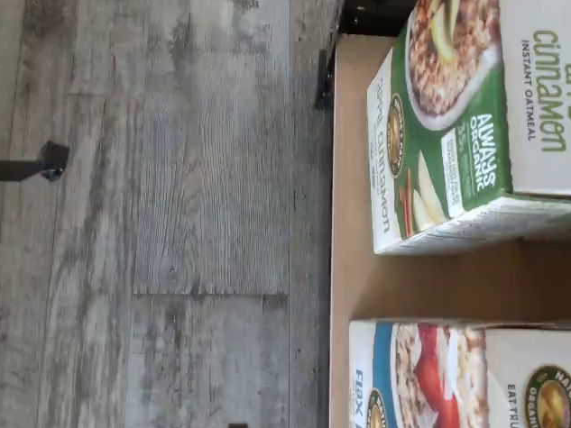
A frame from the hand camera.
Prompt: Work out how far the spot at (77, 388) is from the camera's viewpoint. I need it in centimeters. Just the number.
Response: 45.0

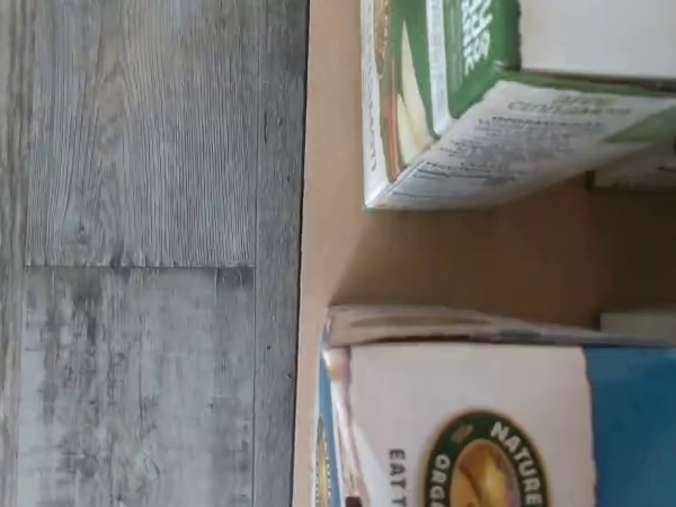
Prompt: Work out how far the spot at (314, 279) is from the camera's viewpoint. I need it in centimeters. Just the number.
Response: 32.5

